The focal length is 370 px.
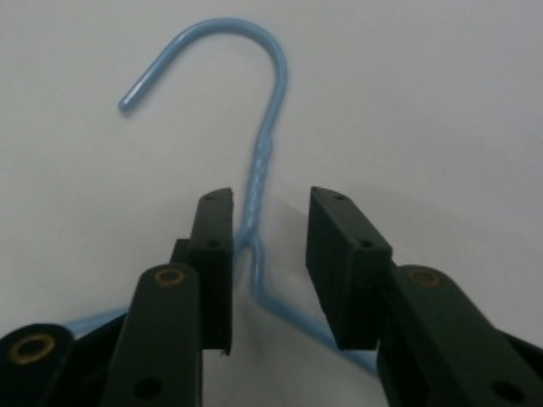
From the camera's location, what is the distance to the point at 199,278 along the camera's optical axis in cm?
7.4

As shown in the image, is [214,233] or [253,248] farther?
[253,248]

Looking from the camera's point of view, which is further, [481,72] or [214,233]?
[481,72]

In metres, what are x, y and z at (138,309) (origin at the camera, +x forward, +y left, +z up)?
(0.061, 0.023, -0.018)

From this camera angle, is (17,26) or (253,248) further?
(17,26)

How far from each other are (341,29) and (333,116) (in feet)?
0.112

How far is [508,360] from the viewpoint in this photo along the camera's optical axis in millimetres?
54

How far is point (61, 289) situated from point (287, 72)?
11.4 centimetres

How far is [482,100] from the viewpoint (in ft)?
0.424

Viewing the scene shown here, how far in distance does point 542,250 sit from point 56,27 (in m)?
0.196

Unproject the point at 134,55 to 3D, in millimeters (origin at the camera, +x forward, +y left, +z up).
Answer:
(142, 55, 59)

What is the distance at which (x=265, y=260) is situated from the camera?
0.123 meters

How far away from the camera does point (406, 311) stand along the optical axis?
65 millimetres

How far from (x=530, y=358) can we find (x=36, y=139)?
0.162 m

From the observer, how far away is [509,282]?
117 mm

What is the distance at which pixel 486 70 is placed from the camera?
131 millimetres

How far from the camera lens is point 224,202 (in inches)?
3.65
